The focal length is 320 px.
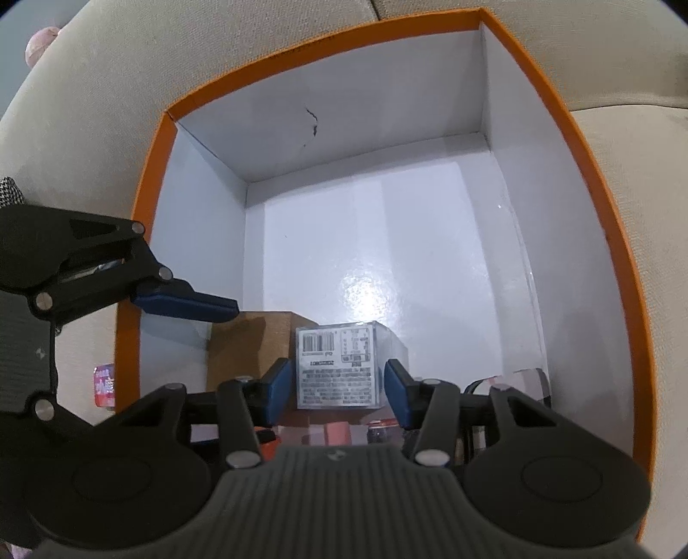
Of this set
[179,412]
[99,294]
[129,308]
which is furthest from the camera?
[129,308]

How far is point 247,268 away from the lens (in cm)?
22.3

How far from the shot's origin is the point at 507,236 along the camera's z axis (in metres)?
0.17

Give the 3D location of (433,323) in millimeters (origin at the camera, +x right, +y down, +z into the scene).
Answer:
(47, 16, 172)

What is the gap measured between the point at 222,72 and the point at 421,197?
174 mm

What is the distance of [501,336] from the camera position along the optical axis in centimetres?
15.7

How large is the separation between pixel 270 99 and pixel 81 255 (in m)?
0.13

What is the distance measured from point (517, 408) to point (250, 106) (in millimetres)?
197

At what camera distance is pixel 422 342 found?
171mm

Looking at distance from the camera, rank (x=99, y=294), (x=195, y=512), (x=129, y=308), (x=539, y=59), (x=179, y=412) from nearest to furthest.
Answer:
(x=195, y=512)
(x=179, y=412)
(x=99, y=294)
(x=129, y=308)
(x=539, y=59)

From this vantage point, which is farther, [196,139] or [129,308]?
[196,139]

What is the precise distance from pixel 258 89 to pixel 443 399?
0.582 feet

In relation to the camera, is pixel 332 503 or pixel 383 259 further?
pixel 383 259

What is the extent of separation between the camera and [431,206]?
0.633 feet

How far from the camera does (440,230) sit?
0.612ft

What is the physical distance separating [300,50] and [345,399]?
6.59 inches

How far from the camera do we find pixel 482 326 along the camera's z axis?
0.533 feet

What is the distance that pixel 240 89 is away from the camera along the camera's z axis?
0.15m

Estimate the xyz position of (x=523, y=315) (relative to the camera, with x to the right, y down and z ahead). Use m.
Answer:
(0.095, 0.012, 0.156)

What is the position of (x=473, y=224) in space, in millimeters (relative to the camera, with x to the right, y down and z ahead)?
(75, -41, 181)

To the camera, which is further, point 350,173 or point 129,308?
point 350,173

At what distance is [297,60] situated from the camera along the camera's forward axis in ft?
0.44

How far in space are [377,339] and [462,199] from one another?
0.12 metres
